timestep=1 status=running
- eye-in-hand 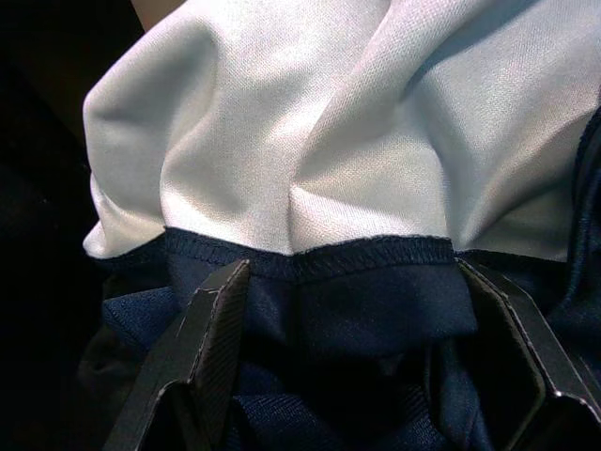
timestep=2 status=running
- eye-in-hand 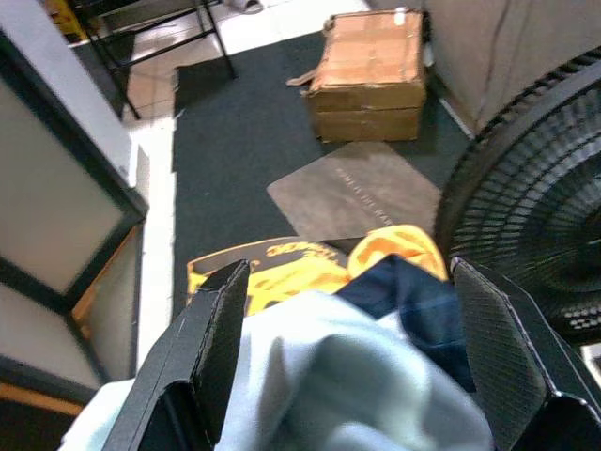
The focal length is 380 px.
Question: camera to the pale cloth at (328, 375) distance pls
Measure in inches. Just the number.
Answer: 5.0

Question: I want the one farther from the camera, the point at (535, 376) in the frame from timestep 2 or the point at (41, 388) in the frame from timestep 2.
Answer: point at (41, 388) in the frame from timestep 2

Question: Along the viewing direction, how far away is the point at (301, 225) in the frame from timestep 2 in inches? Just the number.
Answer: 35.9

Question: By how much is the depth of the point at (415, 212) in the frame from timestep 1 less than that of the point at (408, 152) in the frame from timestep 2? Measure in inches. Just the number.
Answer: 35.0

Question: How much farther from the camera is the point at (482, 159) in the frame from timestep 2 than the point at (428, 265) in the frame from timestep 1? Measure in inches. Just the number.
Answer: 8.4

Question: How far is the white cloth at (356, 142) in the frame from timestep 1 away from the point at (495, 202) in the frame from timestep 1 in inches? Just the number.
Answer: 1.5

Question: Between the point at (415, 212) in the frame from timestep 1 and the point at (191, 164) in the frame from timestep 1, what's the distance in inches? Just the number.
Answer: 2.6

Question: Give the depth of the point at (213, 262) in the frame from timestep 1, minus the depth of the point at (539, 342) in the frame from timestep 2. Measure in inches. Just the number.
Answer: 1.6

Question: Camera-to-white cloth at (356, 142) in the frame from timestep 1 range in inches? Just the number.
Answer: 3.7

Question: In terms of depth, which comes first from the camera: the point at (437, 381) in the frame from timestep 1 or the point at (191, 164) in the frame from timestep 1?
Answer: point at (437, 381) in the frame from timestep 1

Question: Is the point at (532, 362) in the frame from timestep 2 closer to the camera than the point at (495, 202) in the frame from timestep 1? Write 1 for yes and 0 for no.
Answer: 1

